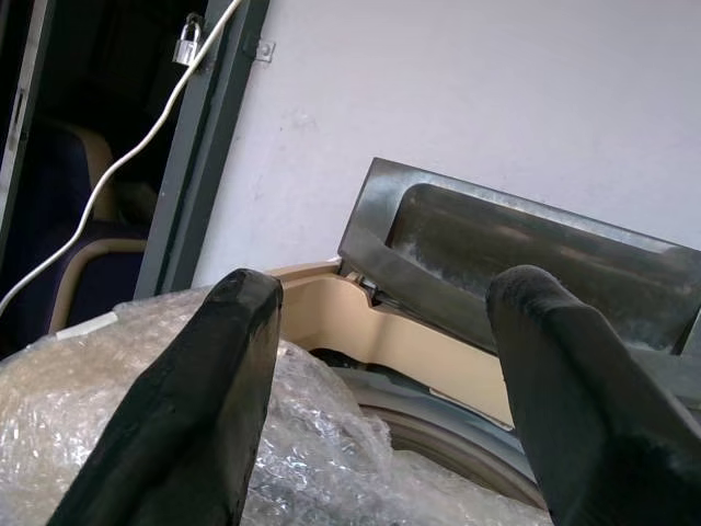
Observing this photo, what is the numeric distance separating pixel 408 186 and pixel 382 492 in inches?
15.16

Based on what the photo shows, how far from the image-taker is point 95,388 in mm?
212

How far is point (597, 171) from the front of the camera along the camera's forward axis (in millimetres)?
579

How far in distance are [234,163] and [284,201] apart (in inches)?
4.67

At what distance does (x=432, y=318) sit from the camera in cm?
49.5

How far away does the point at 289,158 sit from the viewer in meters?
0.767

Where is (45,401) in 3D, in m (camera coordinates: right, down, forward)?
(-0.143, 0.068, 0.209)

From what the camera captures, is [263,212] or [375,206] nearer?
[375,206]

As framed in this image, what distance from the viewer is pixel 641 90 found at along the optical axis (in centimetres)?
55.5

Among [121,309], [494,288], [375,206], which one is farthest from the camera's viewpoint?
[375,206]

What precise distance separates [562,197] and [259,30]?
0.574m

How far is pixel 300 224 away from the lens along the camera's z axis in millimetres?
783

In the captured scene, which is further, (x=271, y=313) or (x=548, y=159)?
(x=548, y=159)

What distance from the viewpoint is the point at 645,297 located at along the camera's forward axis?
42.0 centimetres

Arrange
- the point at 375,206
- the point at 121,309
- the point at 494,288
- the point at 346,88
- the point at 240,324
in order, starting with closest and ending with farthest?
the point at 240,324 < the point at 494,288 < the point at 121,309 < the point at 375,206 < the point at 346,88

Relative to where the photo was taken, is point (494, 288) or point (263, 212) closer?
point (494, 288)

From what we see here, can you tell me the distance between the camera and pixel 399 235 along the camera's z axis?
528 millimetres

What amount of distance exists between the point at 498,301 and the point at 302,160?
2.264 feet

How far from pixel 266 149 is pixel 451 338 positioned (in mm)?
480

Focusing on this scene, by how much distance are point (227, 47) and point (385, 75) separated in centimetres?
28.4

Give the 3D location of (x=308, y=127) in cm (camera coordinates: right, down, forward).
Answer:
(-6.8, -21.8, 74.7)

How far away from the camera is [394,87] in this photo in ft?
2.244

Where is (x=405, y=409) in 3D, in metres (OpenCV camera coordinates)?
(0.067, 0.178, 0.518)
